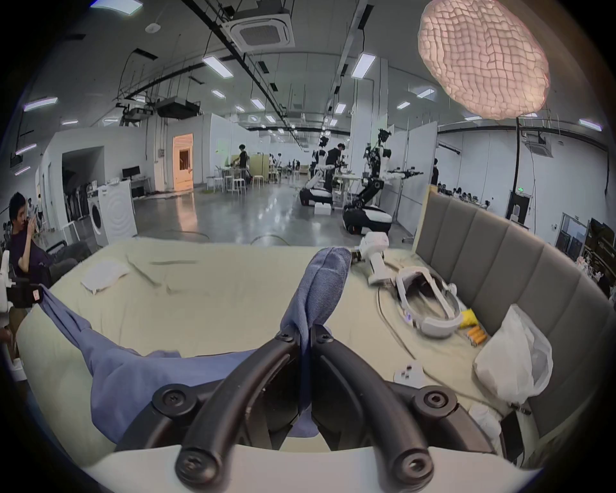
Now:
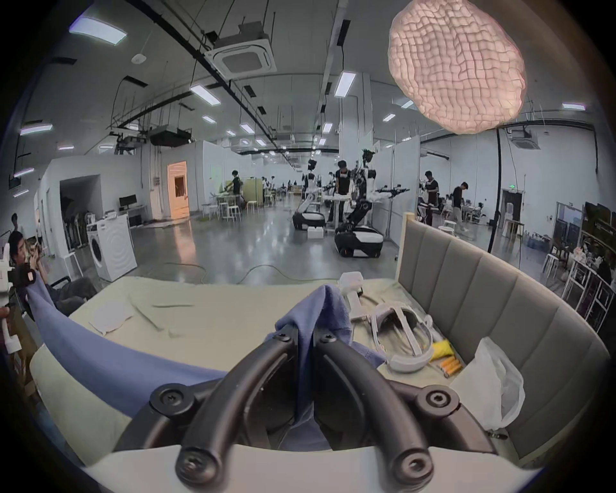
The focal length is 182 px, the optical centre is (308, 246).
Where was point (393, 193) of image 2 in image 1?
[406, 174]
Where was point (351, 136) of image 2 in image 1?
[365, 119]
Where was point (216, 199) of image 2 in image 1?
[221, 172]
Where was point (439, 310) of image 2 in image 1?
[461, 281]
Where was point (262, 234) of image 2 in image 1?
[267, 208]
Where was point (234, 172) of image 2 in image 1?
[241, 146]
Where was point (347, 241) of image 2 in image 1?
[356, 218]
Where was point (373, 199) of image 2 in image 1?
[386, 178]
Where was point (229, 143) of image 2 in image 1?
[237, 118]
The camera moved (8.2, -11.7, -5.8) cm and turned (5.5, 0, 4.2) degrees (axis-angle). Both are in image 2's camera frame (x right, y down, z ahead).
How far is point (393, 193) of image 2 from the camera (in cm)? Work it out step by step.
Same point in image 1: (406, 174)
Lens distortion: too large to triangulate
Estimated depth ≈ 220.7 cm
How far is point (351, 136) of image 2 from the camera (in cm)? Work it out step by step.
Same point in image 1: (365, 119)
Lens distortion: too large to triangulate
Estimated depth ≈ 511.2 cm
